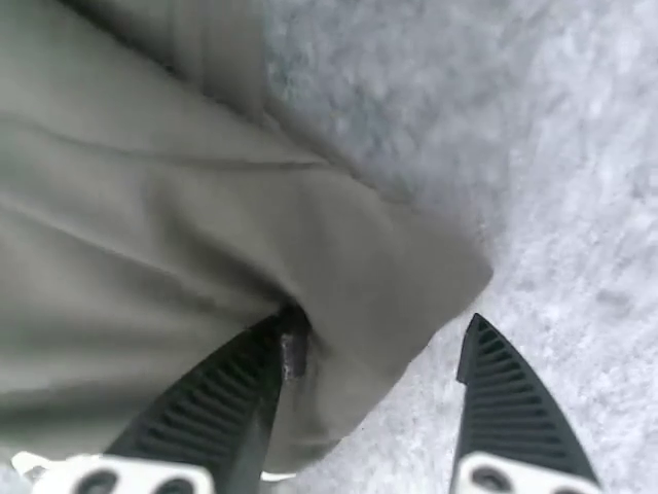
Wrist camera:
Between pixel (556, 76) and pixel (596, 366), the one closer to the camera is pixel (556, 76).
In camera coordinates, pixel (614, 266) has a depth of 13 cm.
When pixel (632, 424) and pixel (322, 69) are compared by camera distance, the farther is pixel (632, 424).
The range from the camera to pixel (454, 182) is 12 cm.
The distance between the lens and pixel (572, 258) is 13 cm.
